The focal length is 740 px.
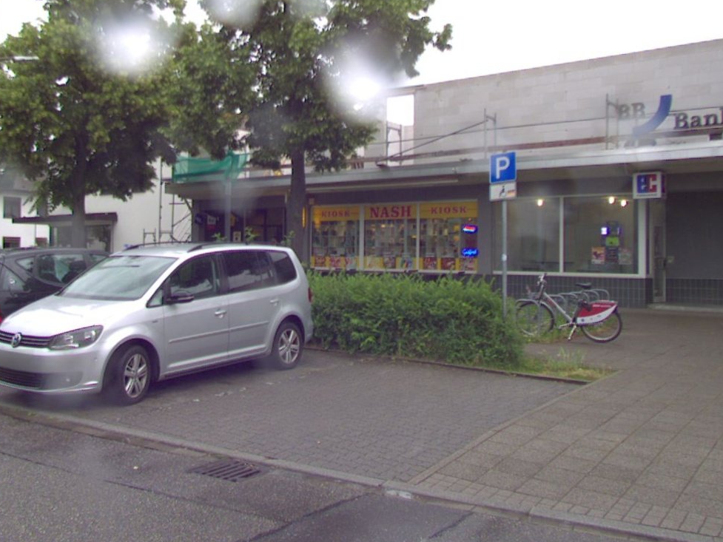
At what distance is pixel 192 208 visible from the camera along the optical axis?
32.7 m

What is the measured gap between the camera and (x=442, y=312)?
34.0 ft

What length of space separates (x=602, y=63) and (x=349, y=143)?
25.4 ft

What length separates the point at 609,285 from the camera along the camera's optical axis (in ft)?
65.2

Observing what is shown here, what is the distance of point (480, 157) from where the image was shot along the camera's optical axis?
21350 mm

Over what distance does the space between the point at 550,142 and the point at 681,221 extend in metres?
3.94

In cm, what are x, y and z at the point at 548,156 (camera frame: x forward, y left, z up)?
(1910, -460, 279)

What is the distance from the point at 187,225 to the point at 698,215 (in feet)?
68.7

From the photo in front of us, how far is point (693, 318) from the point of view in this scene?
57.1ft

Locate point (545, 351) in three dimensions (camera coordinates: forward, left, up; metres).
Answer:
(11.70, -2.72, -1.17)

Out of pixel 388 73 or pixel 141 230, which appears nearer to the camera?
pixel 388 73

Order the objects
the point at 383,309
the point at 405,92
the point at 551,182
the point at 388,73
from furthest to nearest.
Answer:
the point at 405,92
the point at 551,182
the point at 388,73
the point at 383,309

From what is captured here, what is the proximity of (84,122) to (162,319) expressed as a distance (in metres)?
17.1

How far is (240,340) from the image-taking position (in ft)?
28.8

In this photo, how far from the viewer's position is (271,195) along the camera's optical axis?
82.6 feet

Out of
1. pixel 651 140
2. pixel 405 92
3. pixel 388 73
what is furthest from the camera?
pixel 405 92

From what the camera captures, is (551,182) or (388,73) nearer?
(388,73)

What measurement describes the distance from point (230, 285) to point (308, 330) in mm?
1719

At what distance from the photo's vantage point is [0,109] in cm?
1881

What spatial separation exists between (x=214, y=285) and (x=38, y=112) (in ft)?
42.4

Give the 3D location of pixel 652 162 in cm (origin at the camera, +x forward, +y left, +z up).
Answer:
(1830, -674, 251)

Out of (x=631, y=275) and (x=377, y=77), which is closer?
(x=377, y=77)

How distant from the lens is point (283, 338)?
9.53m
